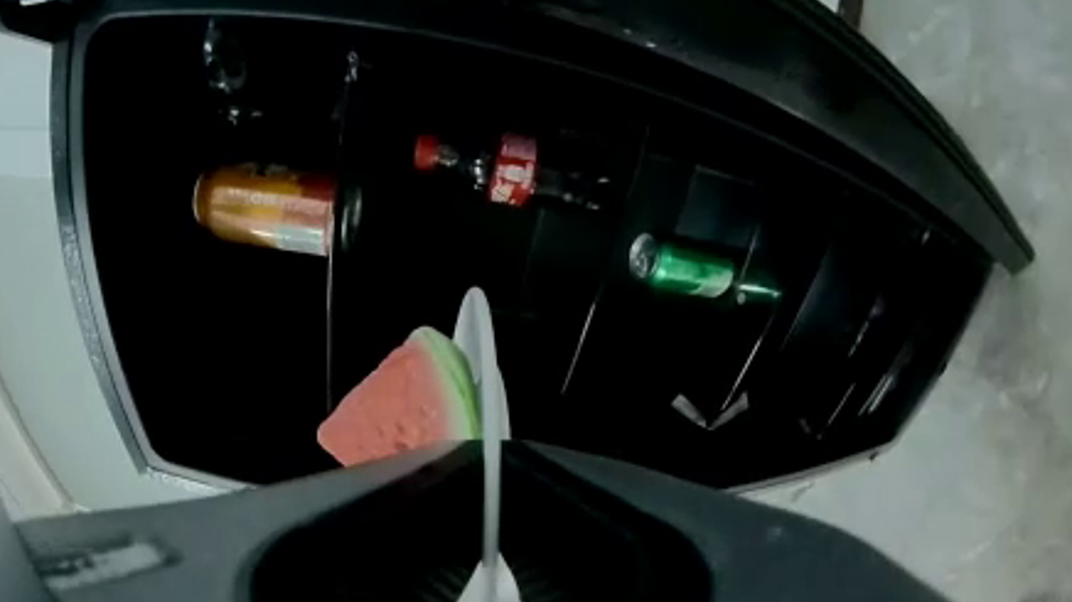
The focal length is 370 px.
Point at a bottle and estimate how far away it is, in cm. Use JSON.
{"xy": [510, 175], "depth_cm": 26.7}
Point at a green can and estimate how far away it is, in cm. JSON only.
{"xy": [674, 269], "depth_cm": 37.1}
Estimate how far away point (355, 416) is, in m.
0.135
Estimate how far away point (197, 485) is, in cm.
22.2
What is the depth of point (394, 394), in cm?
13.2
